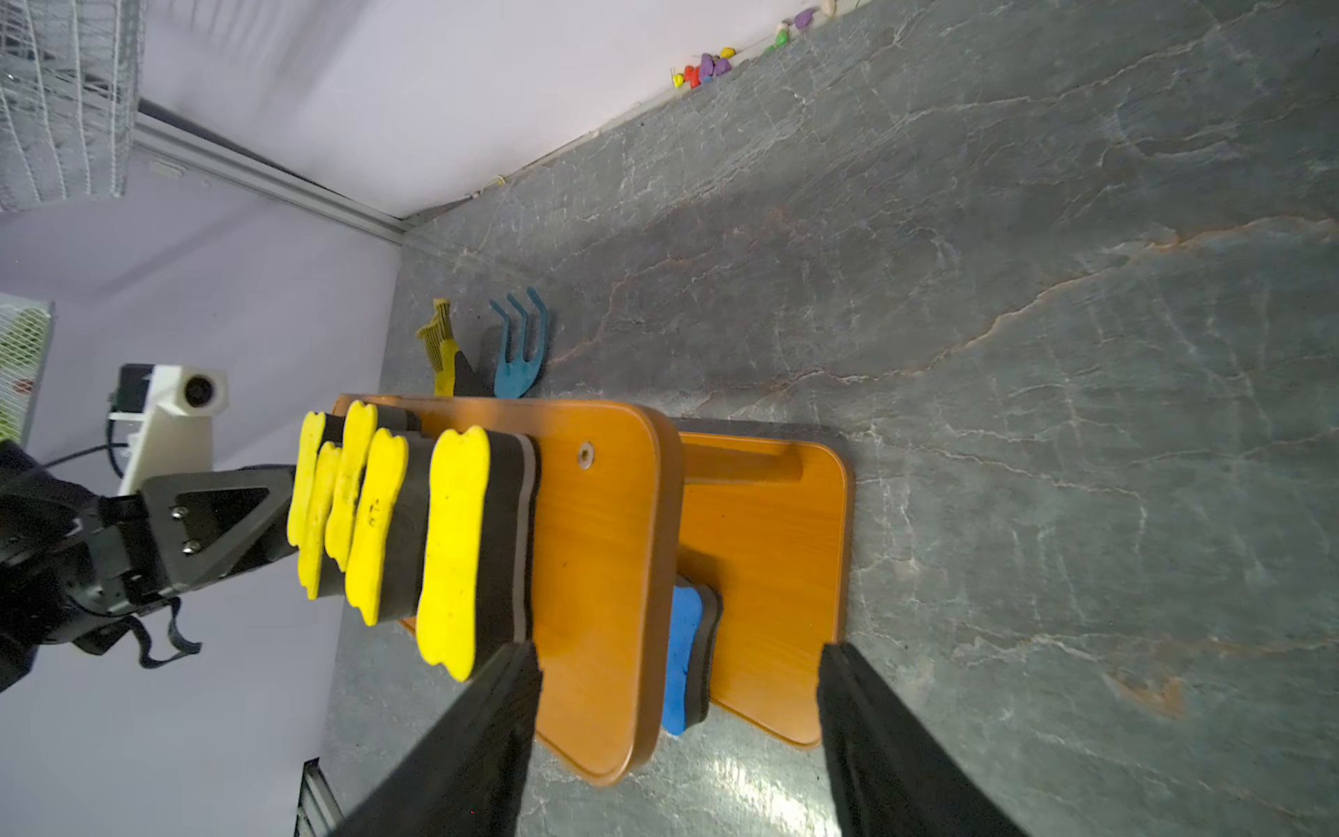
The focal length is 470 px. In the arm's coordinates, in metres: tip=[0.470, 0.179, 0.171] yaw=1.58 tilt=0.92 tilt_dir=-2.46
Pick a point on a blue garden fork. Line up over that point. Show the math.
Blue garden fork: at (518, 370)
Spot straight below the gripper: (894, 586)
Gap right in the image ≈ -0.308 m
Gap up in the image ≈ 0.148 m
Image right, in the arm's axes = (cos(yaw), sin(yaw)) = (cos(1.58), sin(1.58)) = (-0.009, 1.000)
Image up, in the arm's axes = (-sin(yaw), cos(yaw)) = (-1.000, -0.009)
Move = gap right × image right + gap up × image up = -0.308 × (-0.009, 1.000) + 0.148 × (-1.000, -0.009) = (-0.145, -0.309) m
New position = tip + move = (0.470, 0.179) + (-0.145, -0.309) = (0.325, -0.130) m
Distance to move = √((-0.145)² + (-0.309)²) = 0.341 m
Lined up already (within 0.02 m)? 0.341 ≥ 0.02, so no
